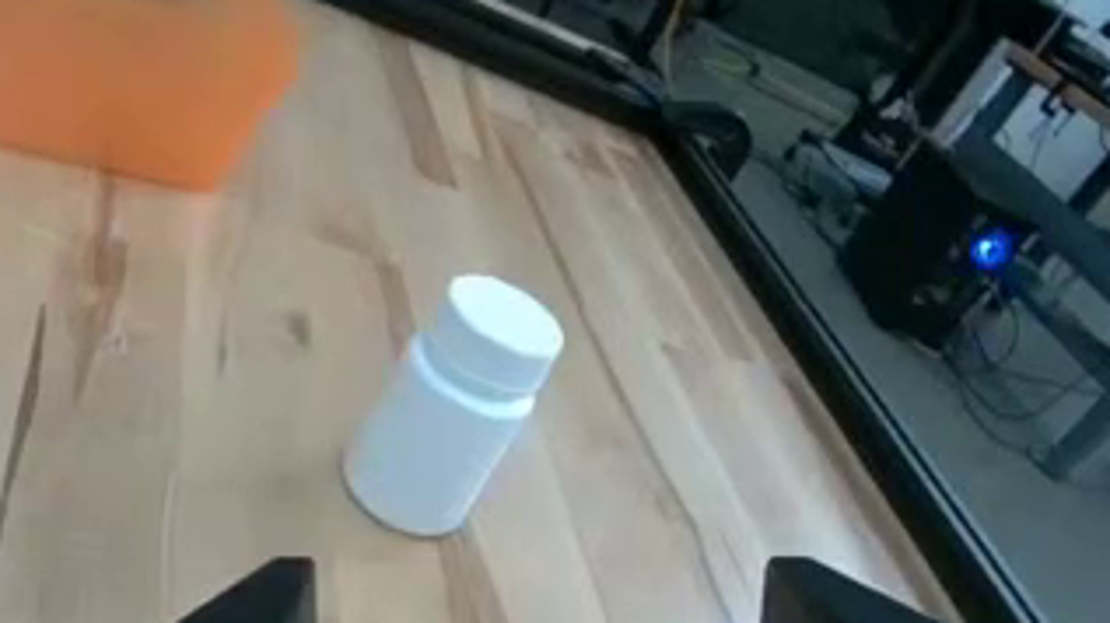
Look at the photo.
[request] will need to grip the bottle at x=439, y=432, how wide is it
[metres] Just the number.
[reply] 0.036
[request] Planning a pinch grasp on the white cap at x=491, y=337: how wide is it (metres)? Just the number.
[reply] 0.032
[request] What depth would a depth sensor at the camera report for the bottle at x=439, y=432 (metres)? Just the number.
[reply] 0.317
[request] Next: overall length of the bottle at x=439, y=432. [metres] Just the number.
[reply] 0.077
